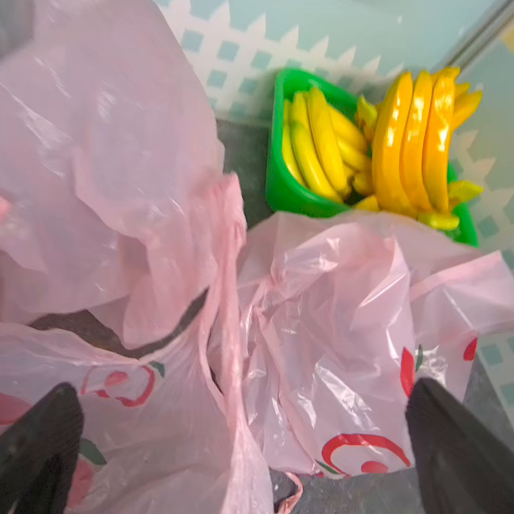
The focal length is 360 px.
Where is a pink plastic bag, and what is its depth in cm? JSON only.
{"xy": [414, 306], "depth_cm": 30.4}
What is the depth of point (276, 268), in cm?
34.1
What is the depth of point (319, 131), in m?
0.538
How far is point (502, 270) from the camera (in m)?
0.335
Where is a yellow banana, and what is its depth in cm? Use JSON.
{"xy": [411, 160], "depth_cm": 51.8}
